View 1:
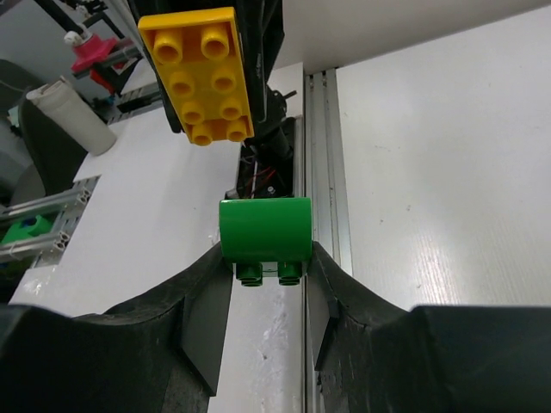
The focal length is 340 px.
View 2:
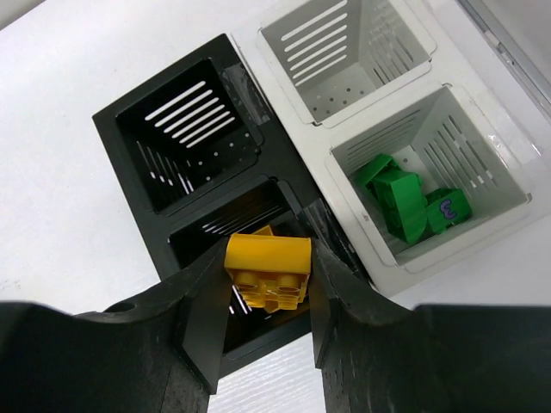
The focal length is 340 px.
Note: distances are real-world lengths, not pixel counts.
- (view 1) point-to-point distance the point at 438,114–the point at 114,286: 611 millimeters.
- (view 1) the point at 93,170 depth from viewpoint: 828 millimeters.
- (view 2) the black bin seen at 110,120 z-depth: 223 millimeters.
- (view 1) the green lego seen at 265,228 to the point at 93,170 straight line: 850 millimeters.
